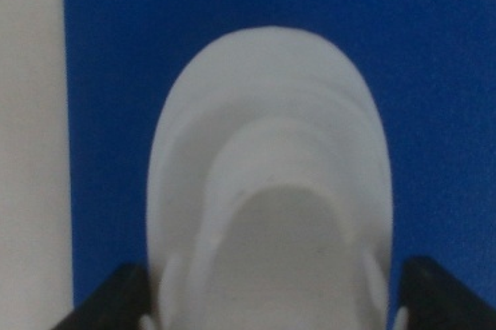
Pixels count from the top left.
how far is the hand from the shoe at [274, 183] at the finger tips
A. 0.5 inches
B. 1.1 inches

B. 1.1 inches

